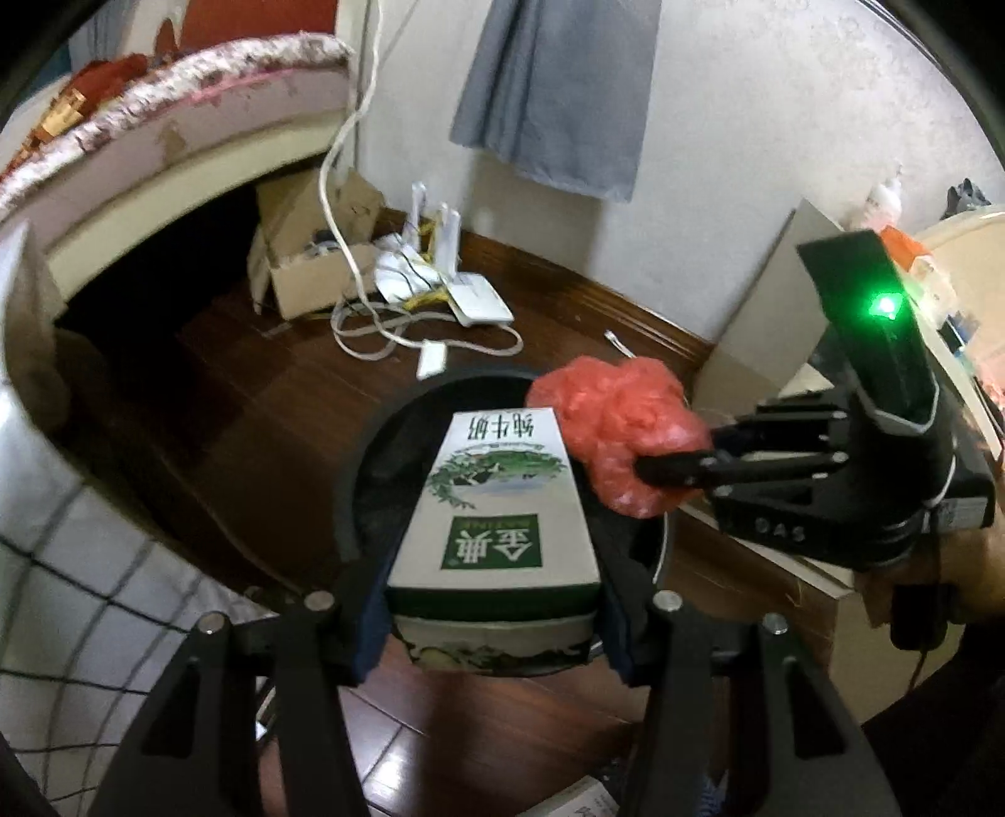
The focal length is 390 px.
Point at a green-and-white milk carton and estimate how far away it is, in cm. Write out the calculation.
Position in the image: (497, 509)
Opposite edges: (400, 545), (590, 537)
Size in pixels = sqrt((590 - 400)^2 + (545 - 537)^2) = 190 px
True size: about 5.1 cm
Distance = focal length * true size / size in pixels = 390 * 5.1 / 190 = 10.5 cm
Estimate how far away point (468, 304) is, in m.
0.676
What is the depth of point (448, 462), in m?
0.143
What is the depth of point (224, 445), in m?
0.493
